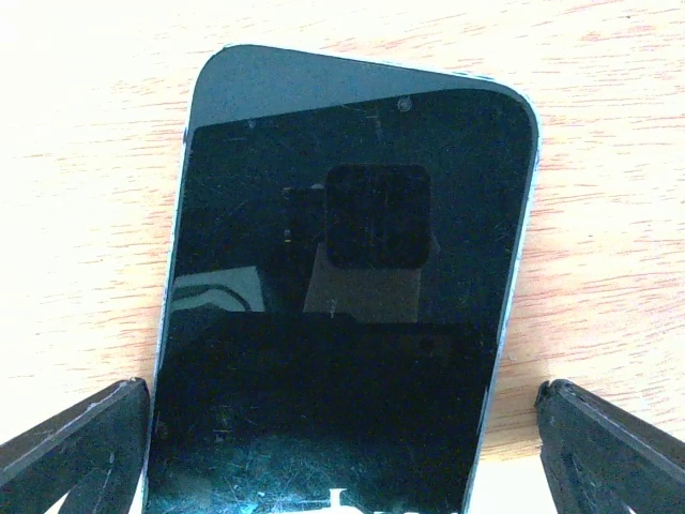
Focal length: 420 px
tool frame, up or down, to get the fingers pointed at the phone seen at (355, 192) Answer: up
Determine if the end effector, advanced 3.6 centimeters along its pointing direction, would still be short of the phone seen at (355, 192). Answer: no
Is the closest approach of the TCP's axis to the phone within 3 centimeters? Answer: no
